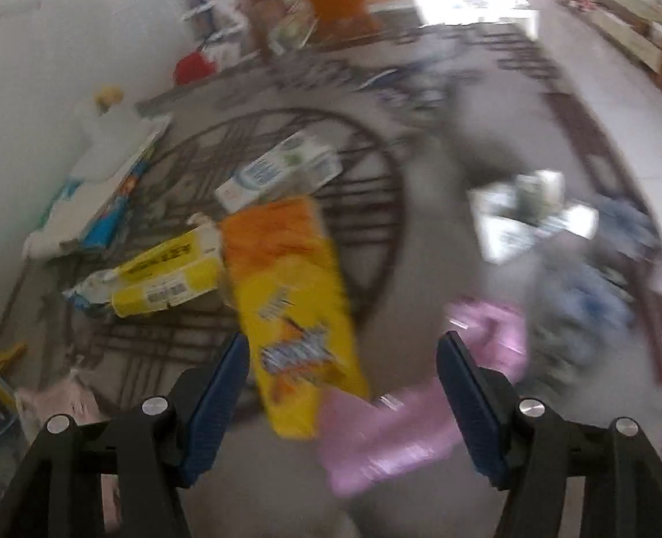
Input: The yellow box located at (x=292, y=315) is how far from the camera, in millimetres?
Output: 184 mm
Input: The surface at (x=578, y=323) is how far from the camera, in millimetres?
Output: 189 mm
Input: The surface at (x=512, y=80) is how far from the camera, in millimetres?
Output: 351 mm
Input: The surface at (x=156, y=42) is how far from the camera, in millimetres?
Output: 746 mm
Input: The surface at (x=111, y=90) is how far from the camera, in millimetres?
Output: 402 mm
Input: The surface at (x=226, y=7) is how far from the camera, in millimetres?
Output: 810 mm
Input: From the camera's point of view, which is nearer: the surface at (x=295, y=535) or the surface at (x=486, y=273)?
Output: The surface at (x=295, y=535)
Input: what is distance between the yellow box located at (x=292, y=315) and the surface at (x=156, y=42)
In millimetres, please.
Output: 977 mm
